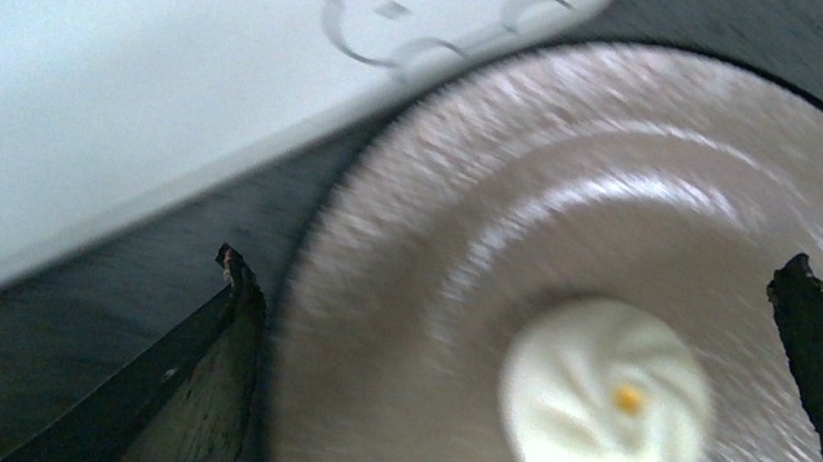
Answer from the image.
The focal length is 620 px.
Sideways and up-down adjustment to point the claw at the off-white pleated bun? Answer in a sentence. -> Lining the jaws up with the off-white pleated bun requires a translation of 1.4 inches to the right and 3.2 inches down.
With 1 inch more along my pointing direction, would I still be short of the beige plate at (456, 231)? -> yes
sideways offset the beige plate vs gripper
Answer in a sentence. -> The lateral move that lines the hand up with the beige plate is 0.3 inches to the left.
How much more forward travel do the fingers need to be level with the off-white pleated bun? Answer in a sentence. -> The approach depth from the fingertips to the off-white pleated bun is about 1.6 inches.
